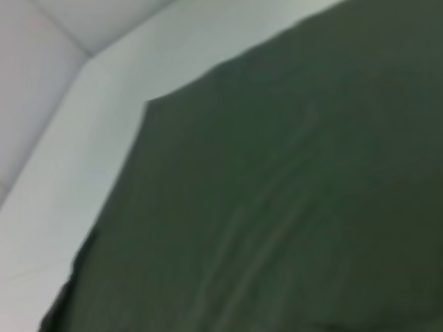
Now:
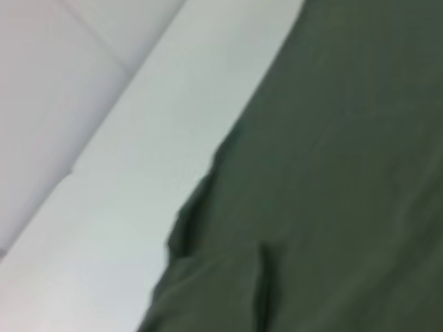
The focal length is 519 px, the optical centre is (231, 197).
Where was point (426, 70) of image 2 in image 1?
[220, 172]
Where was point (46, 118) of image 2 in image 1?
out of view
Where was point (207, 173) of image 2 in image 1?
[68, 279]
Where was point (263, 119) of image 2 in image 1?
[111, 224]
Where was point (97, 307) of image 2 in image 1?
out of view
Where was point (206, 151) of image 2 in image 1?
[69, 258]
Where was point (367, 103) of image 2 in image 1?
[183, 203]
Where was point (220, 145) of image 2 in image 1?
[77, 252]
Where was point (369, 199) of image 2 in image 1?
[182, 285]
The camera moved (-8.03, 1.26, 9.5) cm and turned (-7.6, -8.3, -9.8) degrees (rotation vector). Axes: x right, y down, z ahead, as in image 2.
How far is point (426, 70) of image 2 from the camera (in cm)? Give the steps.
Same point in image 1: (220, 172)
Lens distortion: small
Corrected for the turn = (220, 172) rotated by (7.6, 8.3, 9.8) degrees = (306, 107)
Shift in x = 306 − 426 = -120 px
Pixels from centre = 306 − 231 = 75 px
Depth = (focal length × move right − pixels from centre × move ahead) ÷ shift = (519 × (-8.03) − 75 × 9.5) ÷ (-120) = (-4167.57 − 712.5) ÷ (-120) = -4880.07 ÷ (-120) = 40.7 cm
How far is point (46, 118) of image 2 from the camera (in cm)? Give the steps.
Same point in image 1: out of view, so can't triangulate
Estimated depth ≈ 84.6 cm
